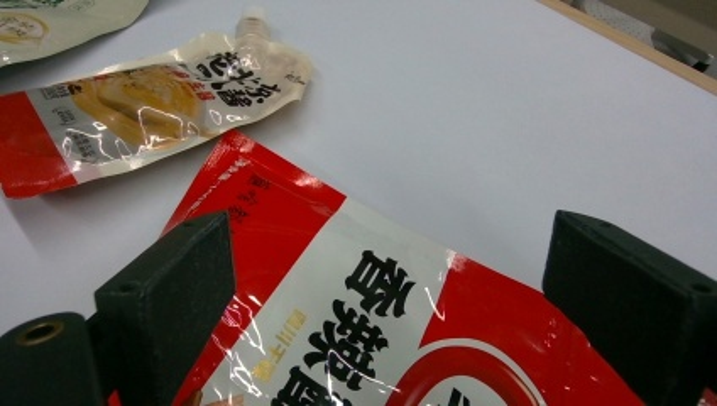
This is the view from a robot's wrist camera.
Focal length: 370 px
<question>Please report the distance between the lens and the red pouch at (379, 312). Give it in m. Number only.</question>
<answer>0.145</answer>
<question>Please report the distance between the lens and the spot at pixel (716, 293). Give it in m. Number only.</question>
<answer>0.060</answer>
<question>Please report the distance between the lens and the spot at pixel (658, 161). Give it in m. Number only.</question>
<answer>0.239</answer>
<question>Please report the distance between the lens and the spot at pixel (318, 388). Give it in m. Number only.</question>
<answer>0.125</answer>
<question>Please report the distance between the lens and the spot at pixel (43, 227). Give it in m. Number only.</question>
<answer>0.150</answer>
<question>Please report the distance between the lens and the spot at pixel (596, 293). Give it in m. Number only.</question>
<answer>0.081</answer>
